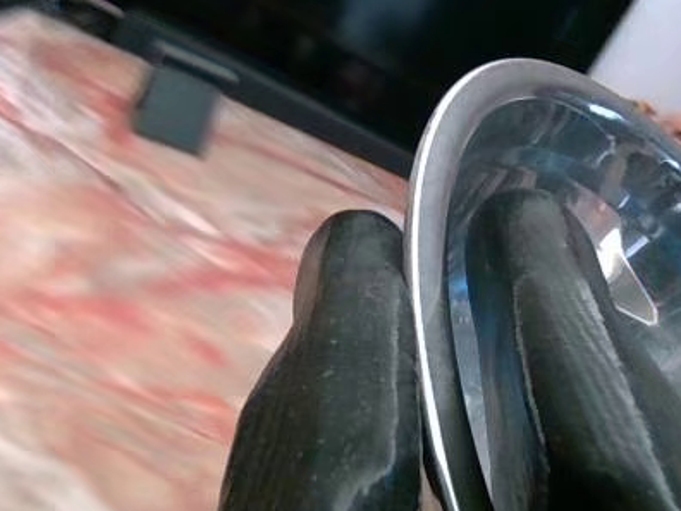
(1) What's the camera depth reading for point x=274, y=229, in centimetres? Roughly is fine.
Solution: ~56cm.
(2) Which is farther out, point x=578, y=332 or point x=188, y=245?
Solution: Point x=188, y=245.
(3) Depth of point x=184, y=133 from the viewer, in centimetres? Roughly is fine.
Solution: ~62cm.
